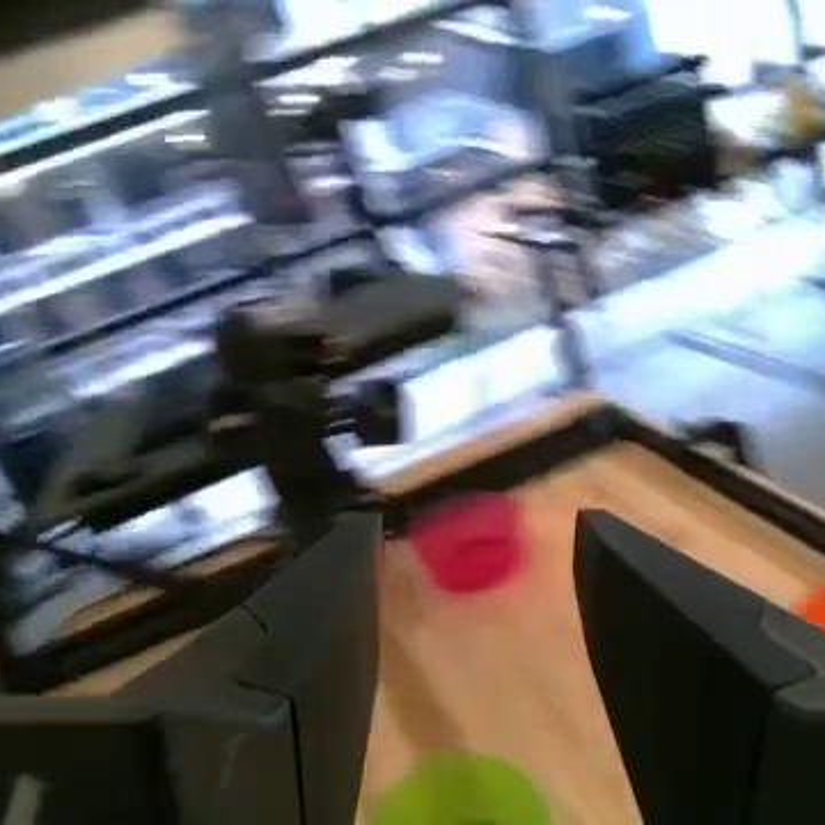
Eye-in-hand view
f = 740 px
the green bowl at pixel (466, 789) distance (gripper tips) (cm):
40.6
